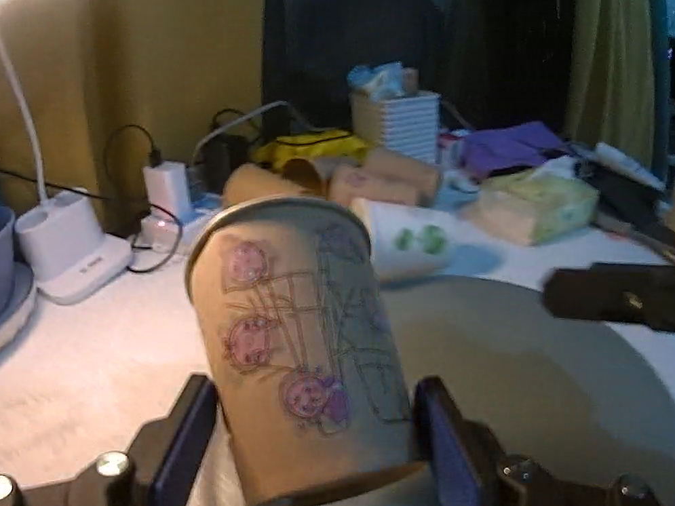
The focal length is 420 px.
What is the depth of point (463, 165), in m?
0.576
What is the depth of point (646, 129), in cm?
81.8
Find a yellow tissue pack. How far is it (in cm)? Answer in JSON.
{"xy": [524, 208], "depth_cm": 37.8}
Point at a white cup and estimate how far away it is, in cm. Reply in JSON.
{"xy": [414, 242], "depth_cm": 32.3}
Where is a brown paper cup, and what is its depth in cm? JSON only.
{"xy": [282, 287], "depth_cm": 11.2}
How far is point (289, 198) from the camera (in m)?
0.125
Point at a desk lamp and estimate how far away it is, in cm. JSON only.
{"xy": [71, 257], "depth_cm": 36.9}
